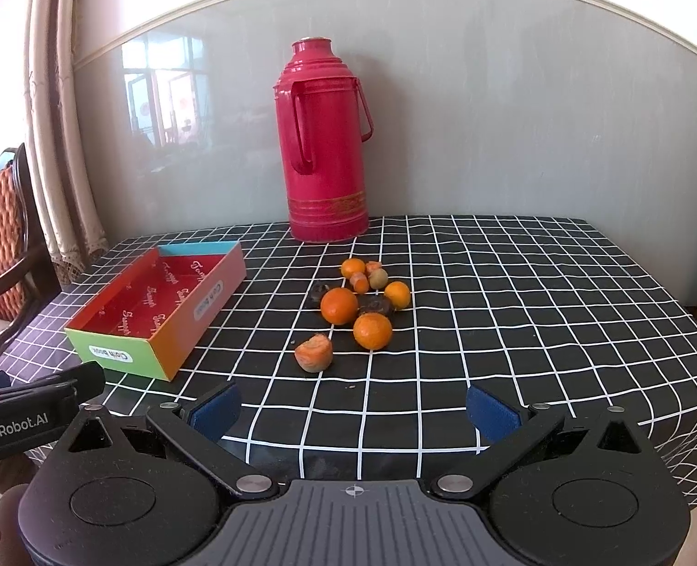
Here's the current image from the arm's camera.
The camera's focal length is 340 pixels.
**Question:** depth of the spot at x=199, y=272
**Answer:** Roughly 0.517 metres.

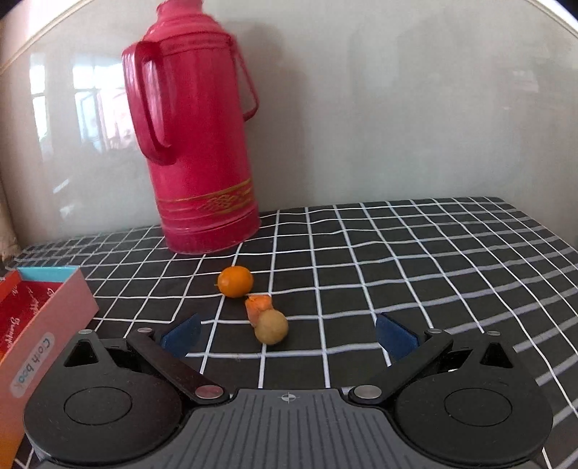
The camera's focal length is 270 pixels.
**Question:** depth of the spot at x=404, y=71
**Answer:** Roughly 0.351 metres.

